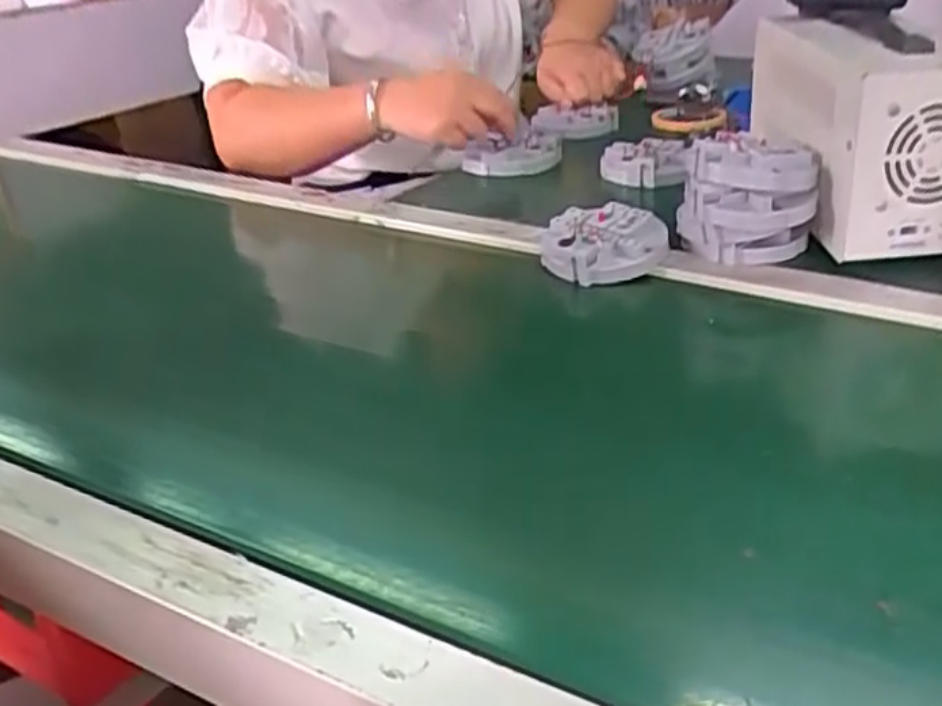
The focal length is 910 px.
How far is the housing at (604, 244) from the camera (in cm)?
76.7
